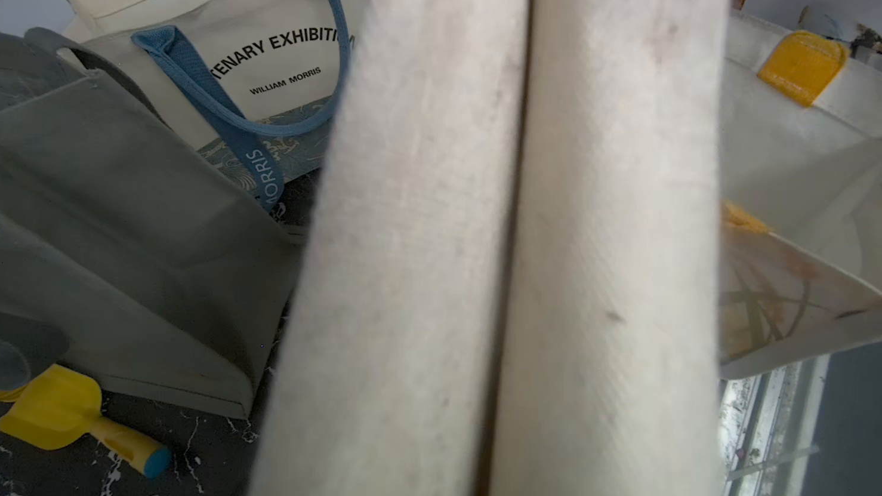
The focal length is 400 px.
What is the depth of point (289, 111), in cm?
48.0
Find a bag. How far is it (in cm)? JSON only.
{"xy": [826, 130], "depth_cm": 26.8}
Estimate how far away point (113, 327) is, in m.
0.292
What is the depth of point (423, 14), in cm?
6.3
